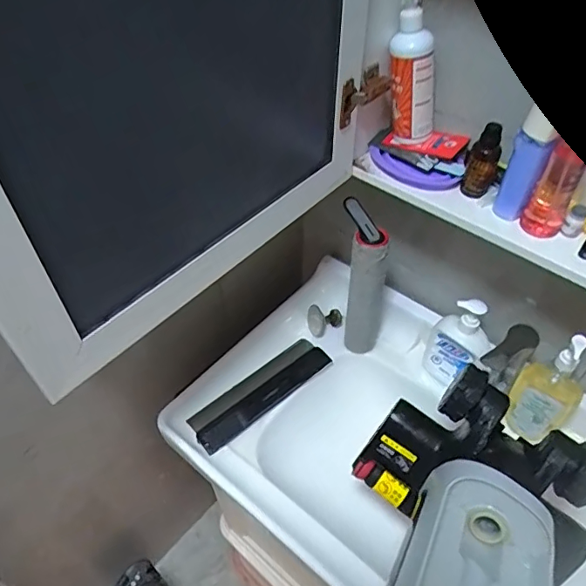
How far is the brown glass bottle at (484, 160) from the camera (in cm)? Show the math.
Edges: (492, 121), (473, 198)
Actual size parallel to the image plane ≈ 10.2 cm
Size in the image = √((492 − 473)² + (198 − 121)²) = 79 px
Focal length ≈ 490 px
Distance from the camera = focal length × actual size ÷ size in the image = 490 × 10.2 ÷ 79 = 63.3 cm
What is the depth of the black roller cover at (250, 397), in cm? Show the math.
Edges: (197, 440), (318, 347)
Actual size parallel to the image plane ≈ 27.1 cm
Size in the image = √((318 − 197)² + (440 − 347)²) = 153 px
Distance from the camera = focal length × actual size ÷ size in the image = 490 × 27.1 ÷ 153 = 86.8 cm
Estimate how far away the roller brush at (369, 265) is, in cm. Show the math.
Edges: (355, 197), (356, 353)
Actual size parallel to the image plane ≈ 26.9 cm
Size in the image = √((356 − 355)² + (353 − 197)²) = 156 px
Distance from the camera = focal length × actual size ÷ size in the image = 490 × 26.9 ÷ 156 = 84.5 cm
